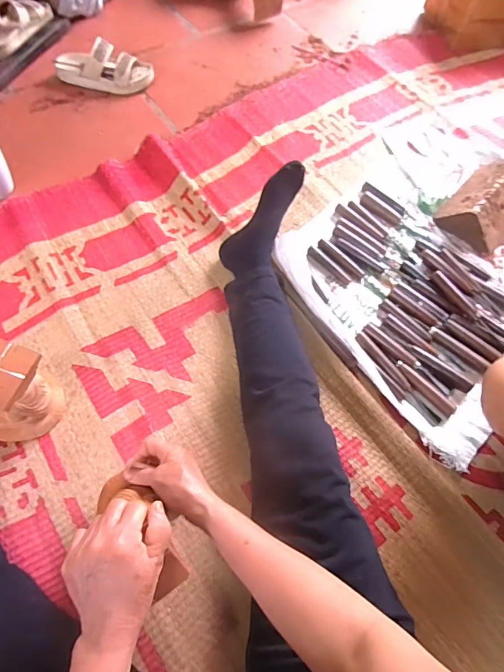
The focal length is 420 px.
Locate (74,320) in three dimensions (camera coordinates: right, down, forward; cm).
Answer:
(-30.5, -2.5, 71.0)

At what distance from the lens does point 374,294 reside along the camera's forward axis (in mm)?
768

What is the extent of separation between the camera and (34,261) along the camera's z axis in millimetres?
751

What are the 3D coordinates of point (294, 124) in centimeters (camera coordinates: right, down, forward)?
(9.3, -47.5, 97.6)

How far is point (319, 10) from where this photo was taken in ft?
3.950

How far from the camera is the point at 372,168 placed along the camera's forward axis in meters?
0.921

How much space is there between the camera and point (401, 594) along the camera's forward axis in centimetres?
54.5

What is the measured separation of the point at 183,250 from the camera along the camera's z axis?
794mm

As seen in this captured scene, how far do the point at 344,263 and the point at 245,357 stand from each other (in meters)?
0.292

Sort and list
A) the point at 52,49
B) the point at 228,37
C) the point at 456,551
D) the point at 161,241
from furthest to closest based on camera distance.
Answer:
the point at 228,37, the point at 52,49, the point at 161,241, the point at 456,551

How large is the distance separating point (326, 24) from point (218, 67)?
0.344m

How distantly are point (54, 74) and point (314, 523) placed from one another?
1110mm

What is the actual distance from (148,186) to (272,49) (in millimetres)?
553

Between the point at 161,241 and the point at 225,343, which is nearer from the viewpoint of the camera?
the point at 225,343

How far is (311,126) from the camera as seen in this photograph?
0.980 meters

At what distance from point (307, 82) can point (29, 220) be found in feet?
2.396

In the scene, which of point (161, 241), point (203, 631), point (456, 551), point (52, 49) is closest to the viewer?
point (203, 631)

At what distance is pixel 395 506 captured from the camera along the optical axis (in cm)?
59.5

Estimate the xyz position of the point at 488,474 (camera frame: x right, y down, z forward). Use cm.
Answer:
(35.5, 20.9, 63.0)

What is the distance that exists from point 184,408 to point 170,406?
0.076 ft

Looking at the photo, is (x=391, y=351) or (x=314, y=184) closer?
(x=391, y=351)

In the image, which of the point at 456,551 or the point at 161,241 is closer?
the point at 456,551

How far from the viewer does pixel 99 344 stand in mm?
693
